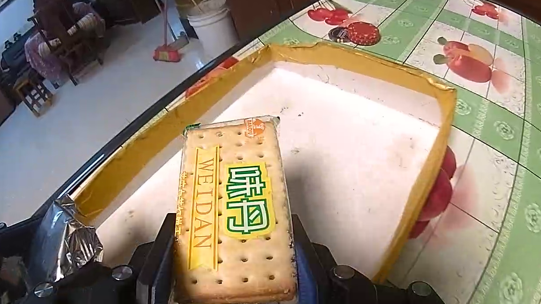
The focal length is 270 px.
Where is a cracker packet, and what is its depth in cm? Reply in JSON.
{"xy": [234, 252], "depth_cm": 9.5}
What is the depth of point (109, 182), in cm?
20.8
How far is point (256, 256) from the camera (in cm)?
9.2
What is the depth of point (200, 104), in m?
0.239
